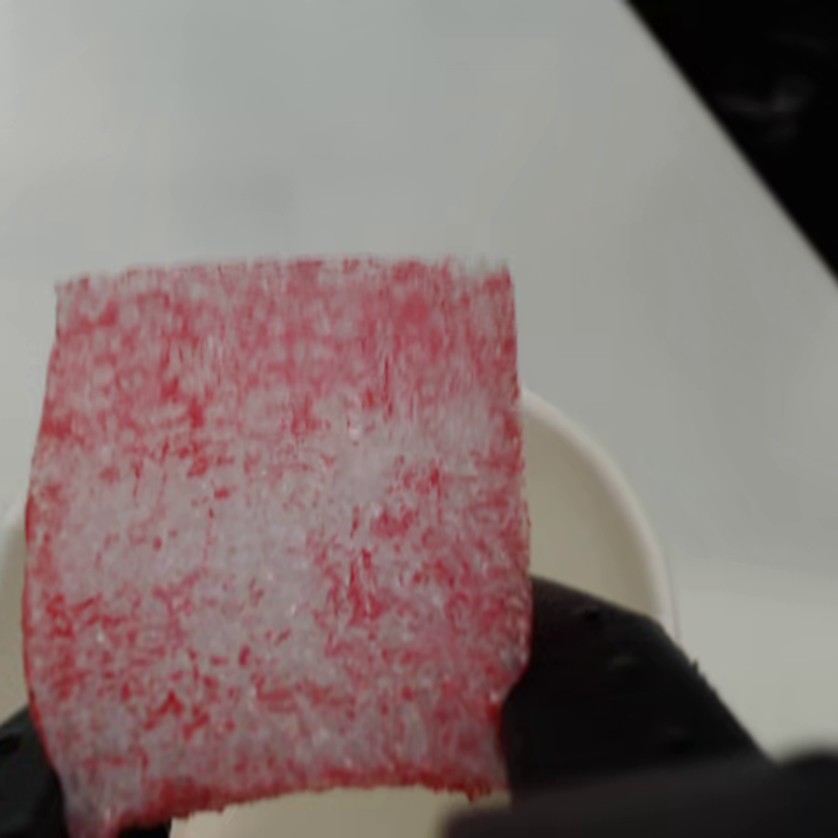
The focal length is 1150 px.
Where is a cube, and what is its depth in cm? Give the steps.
Pixel: (281, 543)
Edges: (255, 263), (289, 790)
Apparent size = √((289 - 255)² + (790 - 263)²) = 528 px
Physical size ≈ 4.4 cm
Distance = focal length · physical size / apparent size = 1150 · 4.4 / 528 = 9.6 cm
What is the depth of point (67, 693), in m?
0.089
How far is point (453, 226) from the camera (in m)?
0.271
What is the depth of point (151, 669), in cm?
8.9
